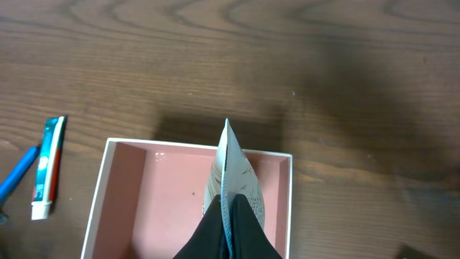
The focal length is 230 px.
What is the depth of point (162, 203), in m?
0.31
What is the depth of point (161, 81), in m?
0.35
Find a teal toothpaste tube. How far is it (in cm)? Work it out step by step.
Location: (53, 132)
Opposite edges: (40, 218), (55, 117)
Apparent span = √((55 - 40)² + (218 - 117)²) = 102 px
Real span ≈ 14.4 cm
Distance = focal length · real span / apparent span = 230 · 14.4 / 102 = 32.5 cm
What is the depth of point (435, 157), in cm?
28.9
